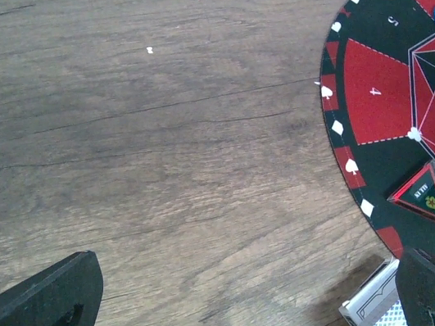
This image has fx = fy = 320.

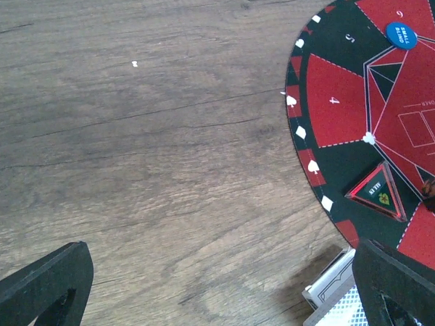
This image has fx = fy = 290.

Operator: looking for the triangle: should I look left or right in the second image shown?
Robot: right
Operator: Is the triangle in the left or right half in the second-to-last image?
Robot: right
